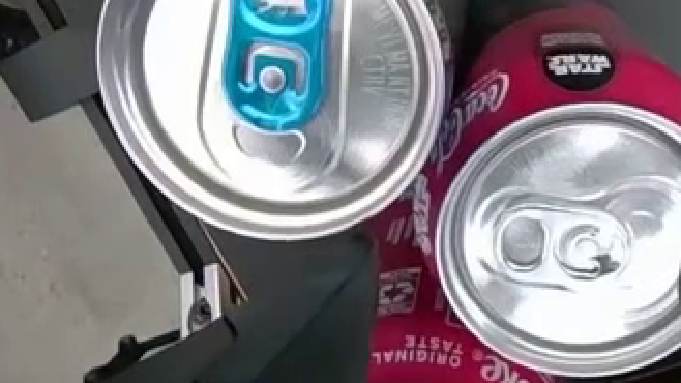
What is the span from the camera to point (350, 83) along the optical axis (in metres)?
0.106

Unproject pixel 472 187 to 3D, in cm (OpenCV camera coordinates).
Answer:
(2.4, -0.1, 11.8)

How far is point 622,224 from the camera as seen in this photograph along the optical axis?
4.59 inches

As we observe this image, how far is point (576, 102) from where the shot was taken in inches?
4.35

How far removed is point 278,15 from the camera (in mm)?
103

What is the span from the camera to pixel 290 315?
79 millimetres

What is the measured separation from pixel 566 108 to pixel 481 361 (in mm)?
60

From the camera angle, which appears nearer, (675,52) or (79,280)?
(675,52)

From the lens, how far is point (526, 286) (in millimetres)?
125

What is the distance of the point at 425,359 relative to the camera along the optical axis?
0.469 ft

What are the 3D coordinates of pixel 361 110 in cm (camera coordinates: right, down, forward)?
(0.4, -1.3, 10.7)

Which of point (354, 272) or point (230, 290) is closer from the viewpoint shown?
point (354, 272)

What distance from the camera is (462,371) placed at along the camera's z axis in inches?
5.55

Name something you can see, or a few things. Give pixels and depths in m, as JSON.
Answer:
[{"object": "red can", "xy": [588, 247], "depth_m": 0.120}]

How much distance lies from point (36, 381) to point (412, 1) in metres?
1.539

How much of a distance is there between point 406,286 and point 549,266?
46 mm

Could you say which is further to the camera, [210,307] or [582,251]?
[210,307]

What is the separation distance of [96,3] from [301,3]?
0.586 feet
